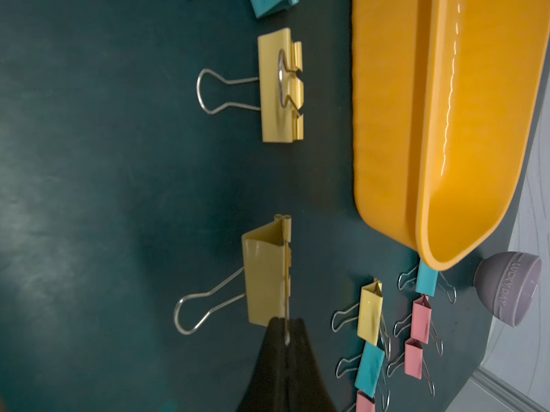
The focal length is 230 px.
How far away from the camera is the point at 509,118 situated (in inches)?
8.35

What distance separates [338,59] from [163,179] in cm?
13.6

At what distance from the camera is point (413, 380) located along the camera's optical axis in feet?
1.19

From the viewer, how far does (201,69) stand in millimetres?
116

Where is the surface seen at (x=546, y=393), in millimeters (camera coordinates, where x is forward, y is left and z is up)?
(514, -613, -398)

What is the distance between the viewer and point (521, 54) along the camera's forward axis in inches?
7.77

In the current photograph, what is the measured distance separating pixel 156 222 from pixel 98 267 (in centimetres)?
3.1

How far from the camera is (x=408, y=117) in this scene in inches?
5.56

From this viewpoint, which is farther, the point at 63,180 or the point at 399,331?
the point at 399,331

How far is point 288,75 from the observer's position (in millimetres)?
122

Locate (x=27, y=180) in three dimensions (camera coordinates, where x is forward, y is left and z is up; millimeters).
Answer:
(92, 97, 9)

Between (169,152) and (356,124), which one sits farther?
(356,124)

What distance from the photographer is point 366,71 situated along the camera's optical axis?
15.4 cm

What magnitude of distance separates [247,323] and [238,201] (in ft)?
0.27

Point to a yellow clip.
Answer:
(266, 282)

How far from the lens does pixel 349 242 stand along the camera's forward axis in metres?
0.21

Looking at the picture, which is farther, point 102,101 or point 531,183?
point 531,183

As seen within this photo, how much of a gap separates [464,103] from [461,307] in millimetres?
354
